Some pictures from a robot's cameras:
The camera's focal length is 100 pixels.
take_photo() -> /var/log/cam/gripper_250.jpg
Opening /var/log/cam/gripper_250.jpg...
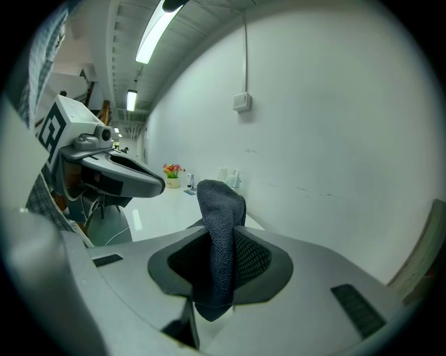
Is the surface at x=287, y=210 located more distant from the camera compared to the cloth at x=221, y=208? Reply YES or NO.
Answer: YES
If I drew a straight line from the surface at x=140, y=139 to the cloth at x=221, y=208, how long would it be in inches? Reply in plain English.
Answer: The estimated distance from the cloth at x=221, y=208 to the surface at x=140, y=139 is 210.2 inches.
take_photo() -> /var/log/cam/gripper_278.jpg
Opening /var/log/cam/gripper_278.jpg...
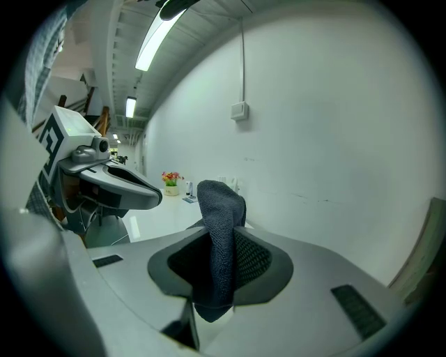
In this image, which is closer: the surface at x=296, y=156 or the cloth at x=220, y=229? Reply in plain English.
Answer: Of the surface at x=296, y=156 and the cloth at x=220, y=229, the shallower in depth is the cloth at x=220, y=229.
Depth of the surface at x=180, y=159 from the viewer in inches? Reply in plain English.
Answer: As far as I can tell, the surface at x=180, y=159 is 42.0 inches from the camera.
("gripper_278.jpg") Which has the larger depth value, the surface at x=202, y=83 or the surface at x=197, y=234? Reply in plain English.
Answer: From the camera's viewpoint, the farther of the surface at x=202, y=83 and the surface at x=197, y=234 is the surface at x=202, y=83.
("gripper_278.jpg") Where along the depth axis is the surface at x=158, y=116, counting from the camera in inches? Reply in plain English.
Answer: The camera is separated from the surface at x=158, y=116 by 70.7 inches.
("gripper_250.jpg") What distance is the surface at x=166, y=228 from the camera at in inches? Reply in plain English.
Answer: The range from the camera to the surface at x=166, y=228 is 14.0 inches.
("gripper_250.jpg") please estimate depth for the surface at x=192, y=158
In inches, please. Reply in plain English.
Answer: The camera is separated from the surface at x=192, y=158 by 36.1 inches.
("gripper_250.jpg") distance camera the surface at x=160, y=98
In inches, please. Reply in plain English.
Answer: Along the camera's viewing axis, the surface at x=160, y=98 is 67.8 inches out.
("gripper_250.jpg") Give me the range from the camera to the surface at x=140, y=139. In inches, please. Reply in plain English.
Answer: The surface at x=140, y=139 appears at a camera distance of 145.5 inches.
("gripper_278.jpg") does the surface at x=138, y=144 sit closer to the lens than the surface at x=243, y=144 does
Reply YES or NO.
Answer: NO
